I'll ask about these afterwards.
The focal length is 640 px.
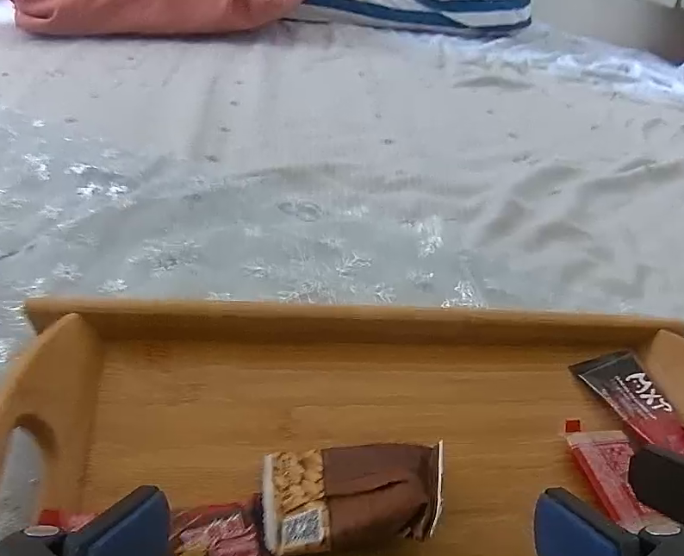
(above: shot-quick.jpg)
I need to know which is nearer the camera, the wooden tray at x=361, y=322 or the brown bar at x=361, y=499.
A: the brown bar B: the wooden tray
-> A
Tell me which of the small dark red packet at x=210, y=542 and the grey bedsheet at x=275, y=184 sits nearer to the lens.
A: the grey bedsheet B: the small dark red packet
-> B
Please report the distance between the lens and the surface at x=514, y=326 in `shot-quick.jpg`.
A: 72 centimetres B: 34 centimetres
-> B
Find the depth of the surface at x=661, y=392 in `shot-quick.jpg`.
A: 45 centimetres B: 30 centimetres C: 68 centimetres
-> B
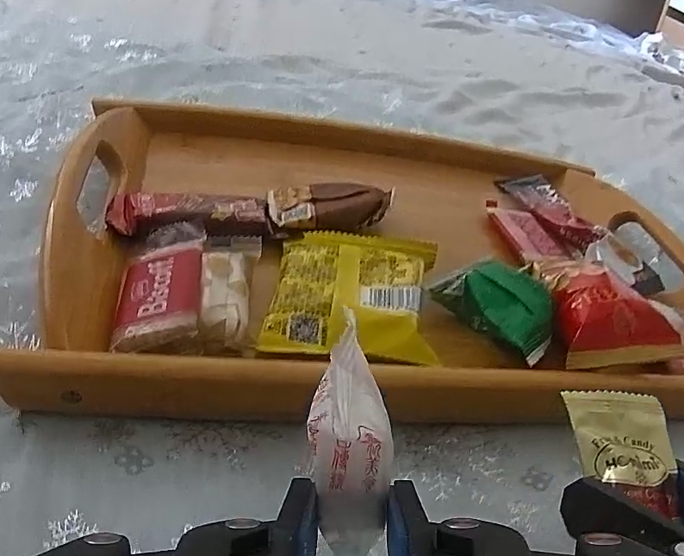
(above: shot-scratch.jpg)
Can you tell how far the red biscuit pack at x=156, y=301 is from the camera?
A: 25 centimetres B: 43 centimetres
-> A
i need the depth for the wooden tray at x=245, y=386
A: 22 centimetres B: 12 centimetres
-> A
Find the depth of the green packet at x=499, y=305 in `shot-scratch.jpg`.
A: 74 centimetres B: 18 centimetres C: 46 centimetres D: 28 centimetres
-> D
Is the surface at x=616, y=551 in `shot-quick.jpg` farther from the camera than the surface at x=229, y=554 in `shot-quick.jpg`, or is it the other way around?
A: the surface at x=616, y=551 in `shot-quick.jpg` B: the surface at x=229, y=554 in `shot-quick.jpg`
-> B
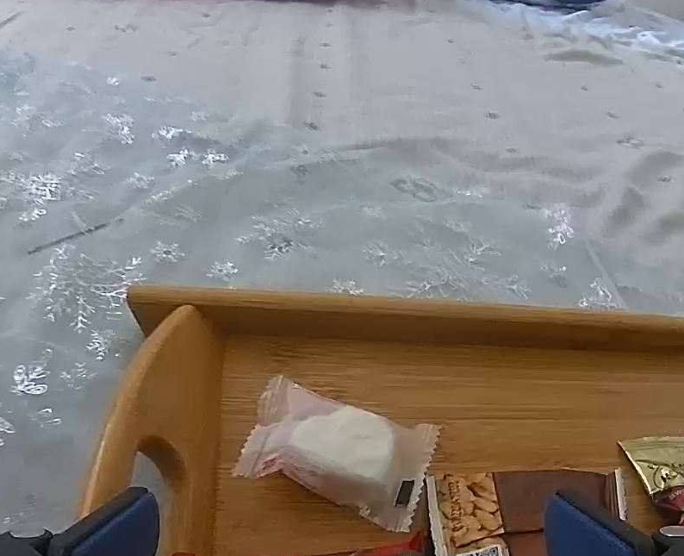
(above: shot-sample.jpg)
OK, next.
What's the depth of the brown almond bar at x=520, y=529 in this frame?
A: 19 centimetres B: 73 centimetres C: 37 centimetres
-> A
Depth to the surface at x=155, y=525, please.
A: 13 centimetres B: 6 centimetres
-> A
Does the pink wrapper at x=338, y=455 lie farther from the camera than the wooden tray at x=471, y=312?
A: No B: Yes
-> A
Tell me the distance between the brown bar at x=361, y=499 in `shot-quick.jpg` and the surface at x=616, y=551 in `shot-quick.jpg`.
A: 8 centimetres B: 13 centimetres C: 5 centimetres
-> B
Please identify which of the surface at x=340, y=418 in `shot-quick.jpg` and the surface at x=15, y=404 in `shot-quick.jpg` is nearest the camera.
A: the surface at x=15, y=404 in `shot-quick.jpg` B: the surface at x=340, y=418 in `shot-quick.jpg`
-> A
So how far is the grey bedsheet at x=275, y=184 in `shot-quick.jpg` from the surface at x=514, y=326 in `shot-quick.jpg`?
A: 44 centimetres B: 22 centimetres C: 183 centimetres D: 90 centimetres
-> B
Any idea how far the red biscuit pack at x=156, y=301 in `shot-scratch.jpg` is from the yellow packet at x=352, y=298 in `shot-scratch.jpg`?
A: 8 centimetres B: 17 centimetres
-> A
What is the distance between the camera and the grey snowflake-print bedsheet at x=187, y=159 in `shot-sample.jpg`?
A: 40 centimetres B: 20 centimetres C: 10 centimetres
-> A
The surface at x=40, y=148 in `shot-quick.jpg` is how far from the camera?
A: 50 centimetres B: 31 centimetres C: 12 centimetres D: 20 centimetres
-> A
